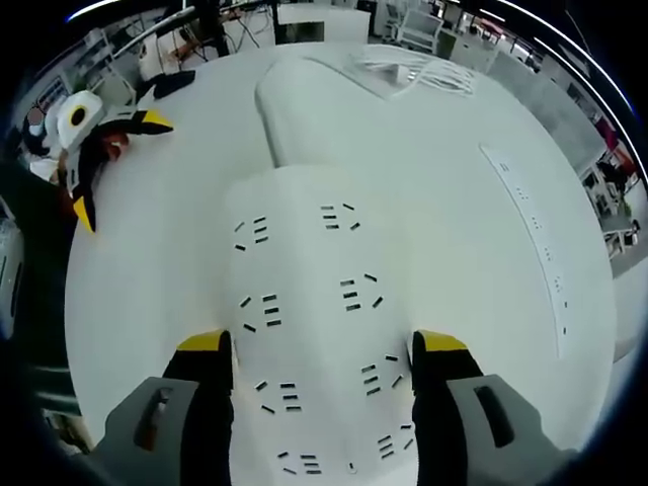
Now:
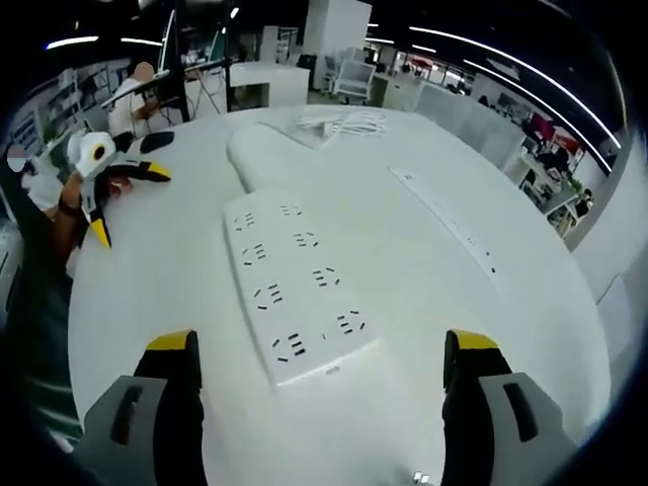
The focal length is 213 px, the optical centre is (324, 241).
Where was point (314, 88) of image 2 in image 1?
[374, 34]
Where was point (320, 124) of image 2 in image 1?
[391, 66]
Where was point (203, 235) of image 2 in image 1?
[200, 231]
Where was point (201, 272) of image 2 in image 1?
[194, 299]
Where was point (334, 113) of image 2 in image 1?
[409, 57]
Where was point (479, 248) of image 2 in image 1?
[559, 293]
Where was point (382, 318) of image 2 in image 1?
hidden
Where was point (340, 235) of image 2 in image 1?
[416, 260]
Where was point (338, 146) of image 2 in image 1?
[415, 99]
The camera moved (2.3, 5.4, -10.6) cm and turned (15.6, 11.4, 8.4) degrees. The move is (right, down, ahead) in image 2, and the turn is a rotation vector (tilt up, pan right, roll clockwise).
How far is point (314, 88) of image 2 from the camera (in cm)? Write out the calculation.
Same point in image 1: (374, 34)
Lens distortion: too large to triangulate
Estimated depth ≈ 318.2 cm
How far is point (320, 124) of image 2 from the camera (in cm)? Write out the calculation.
Same point in image 1: (391, 66)
Lens distortion: too large to triangulate
Estimated depth ≈ 42.8 cm
